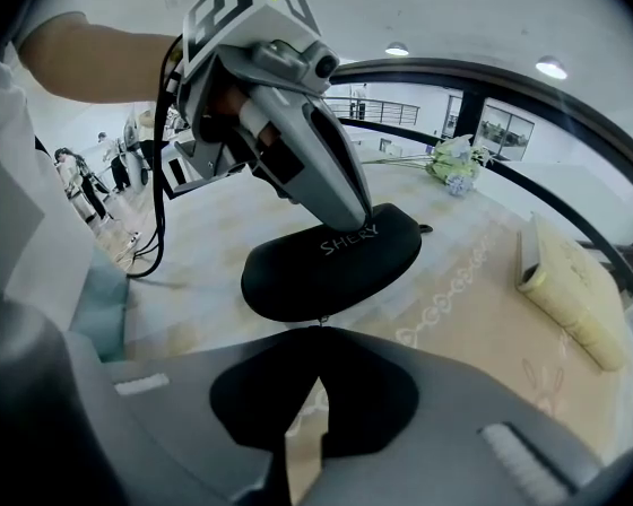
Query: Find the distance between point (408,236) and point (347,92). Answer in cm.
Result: 588.2
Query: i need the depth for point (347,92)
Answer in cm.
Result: 369.2
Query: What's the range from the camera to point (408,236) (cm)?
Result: 12.6
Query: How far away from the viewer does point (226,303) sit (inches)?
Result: 5.6
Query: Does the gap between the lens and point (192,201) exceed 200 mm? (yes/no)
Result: yes
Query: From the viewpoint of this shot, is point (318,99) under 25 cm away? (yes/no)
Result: yes
